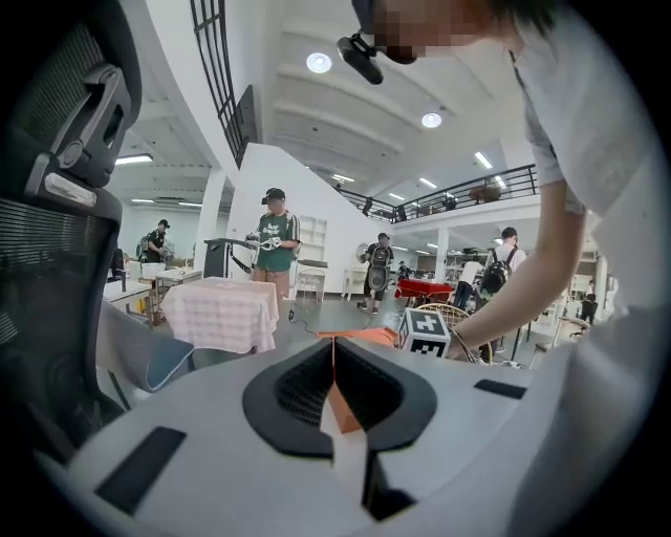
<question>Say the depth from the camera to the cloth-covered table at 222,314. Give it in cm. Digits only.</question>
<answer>78.8</answer>
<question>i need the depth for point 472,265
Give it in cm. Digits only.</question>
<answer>271.2</answer>
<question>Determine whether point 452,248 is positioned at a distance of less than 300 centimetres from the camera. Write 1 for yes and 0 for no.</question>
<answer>0</answer>
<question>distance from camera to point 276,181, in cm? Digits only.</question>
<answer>301.2</answer>
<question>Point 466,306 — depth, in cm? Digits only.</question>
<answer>267.9</answer>
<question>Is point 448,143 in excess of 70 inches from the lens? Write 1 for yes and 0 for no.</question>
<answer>1</answer>
